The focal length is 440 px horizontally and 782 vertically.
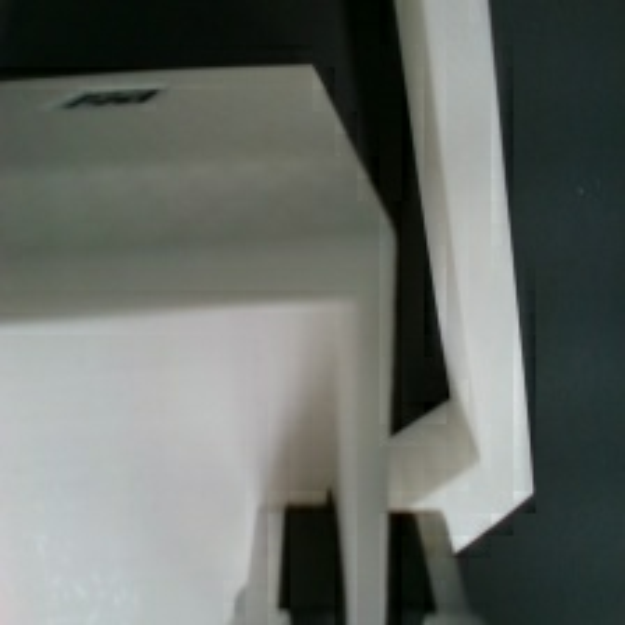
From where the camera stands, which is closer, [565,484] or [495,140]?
[495,140]

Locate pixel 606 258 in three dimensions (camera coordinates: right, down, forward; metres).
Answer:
(0.129, -0.012, 0.196)

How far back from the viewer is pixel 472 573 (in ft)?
0.73

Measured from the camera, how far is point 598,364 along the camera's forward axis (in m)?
0.21

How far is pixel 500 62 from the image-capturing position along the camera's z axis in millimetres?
172

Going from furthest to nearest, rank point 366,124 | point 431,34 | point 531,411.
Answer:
point 531,411 > point 366,124 > point 431,34

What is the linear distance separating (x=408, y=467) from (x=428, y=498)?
1.3 centimetres

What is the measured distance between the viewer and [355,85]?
167 millimetres

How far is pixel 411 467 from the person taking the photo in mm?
186

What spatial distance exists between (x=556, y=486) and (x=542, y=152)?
0.10 m

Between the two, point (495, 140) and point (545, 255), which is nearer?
point (495, 140)

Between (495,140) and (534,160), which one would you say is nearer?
(495,140)

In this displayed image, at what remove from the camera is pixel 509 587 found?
0.23 metres

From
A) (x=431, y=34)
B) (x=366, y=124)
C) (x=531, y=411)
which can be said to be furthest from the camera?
(x=531, y=411)

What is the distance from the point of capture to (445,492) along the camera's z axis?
6.91 inches

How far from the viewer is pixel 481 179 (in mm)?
152

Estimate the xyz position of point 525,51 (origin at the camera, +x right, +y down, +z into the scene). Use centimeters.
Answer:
(8.2, -5.6, 17.3)

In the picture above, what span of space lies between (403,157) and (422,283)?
0.03m

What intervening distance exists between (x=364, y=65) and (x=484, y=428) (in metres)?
0.09

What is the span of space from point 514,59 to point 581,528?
0.465ft

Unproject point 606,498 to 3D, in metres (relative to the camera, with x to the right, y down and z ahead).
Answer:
(0.147, 0.054, 0.224)

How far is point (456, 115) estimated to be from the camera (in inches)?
5.79

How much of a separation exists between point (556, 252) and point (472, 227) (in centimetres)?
6.2
